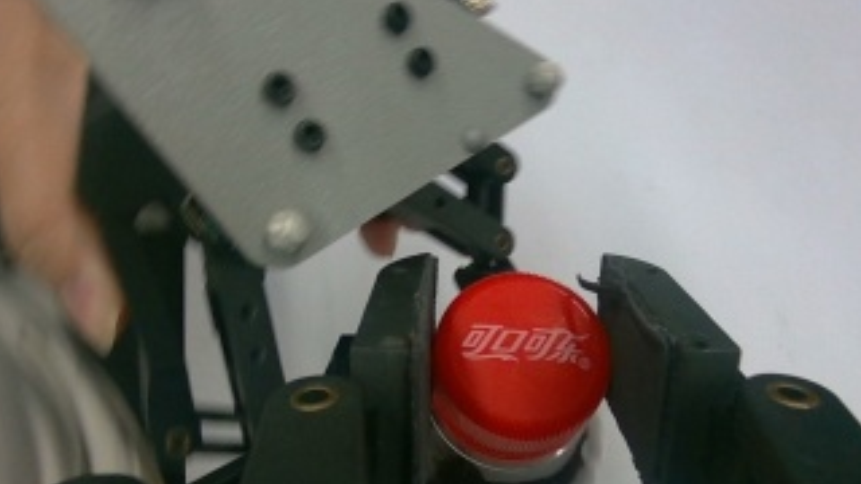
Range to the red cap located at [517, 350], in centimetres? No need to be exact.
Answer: roughly 10 centimetres
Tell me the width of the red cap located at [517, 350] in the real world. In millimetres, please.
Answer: roughly 31 millimetres
